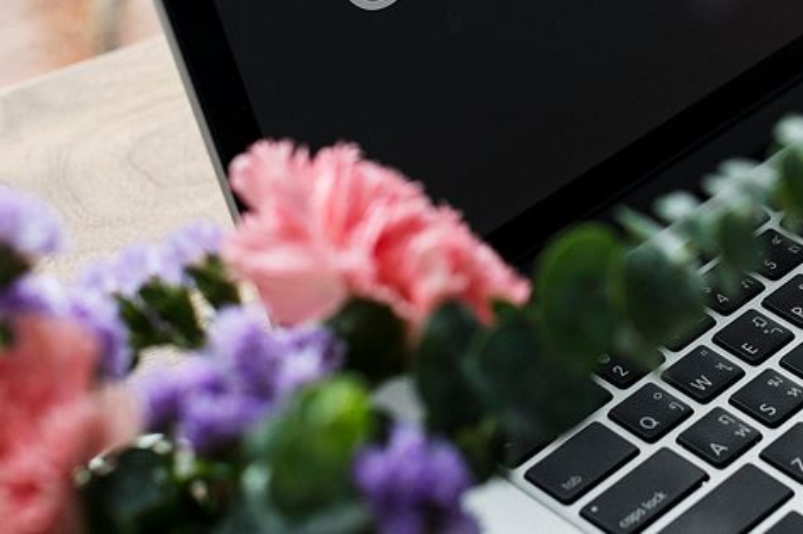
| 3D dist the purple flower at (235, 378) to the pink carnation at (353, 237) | 3.5 centimetres. |
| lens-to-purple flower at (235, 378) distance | 52.4 centimetres. |
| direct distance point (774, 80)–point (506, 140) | 13.0 centimetres. |
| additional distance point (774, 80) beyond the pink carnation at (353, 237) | 46.7 centimetres. |
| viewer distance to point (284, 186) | 52.7 centimetres. |
